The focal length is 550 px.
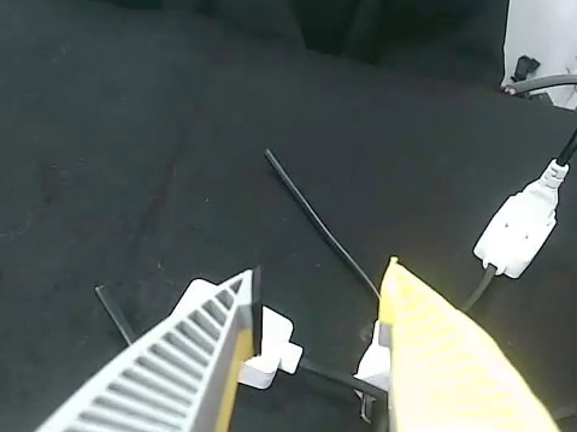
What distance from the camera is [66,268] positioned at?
0.848 feet

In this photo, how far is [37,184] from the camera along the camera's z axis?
28.8 centimetres

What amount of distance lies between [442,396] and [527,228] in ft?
0.788

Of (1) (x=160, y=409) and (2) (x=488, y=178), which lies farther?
(2) (x=488, y=178)

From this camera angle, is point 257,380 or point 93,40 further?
point 93,40

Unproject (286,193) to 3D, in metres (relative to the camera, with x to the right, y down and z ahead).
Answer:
(-0.001, -0.013, 0.319)

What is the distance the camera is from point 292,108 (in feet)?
1.228

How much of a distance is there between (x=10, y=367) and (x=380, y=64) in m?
0.395

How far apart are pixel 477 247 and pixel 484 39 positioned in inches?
10.70

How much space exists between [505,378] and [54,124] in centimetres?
29.7

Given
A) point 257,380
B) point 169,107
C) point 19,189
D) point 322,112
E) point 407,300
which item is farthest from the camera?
point 322,112

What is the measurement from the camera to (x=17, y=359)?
0.226 meters

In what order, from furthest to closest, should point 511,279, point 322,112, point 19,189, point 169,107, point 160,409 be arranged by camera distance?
1. point 322,112
2. point 169,107
3. point 511,279
4. point 19,189
5. point 160,409

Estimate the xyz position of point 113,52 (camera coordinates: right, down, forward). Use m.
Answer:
(-0.122, -0.115, 0.380)

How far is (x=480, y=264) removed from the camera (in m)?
0.310

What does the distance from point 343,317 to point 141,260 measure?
10.2 centimetres

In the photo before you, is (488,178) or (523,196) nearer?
(523,196)

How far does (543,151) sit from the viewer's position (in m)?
0.398

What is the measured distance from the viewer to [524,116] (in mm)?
425

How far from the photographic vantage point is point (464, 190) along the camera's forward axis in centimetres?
35.1

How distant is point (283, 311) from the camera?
265mm

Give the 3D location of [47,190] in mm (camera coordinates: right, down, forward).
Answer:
(-126, -13, 287)

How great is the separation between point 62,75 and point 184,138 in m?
0.096
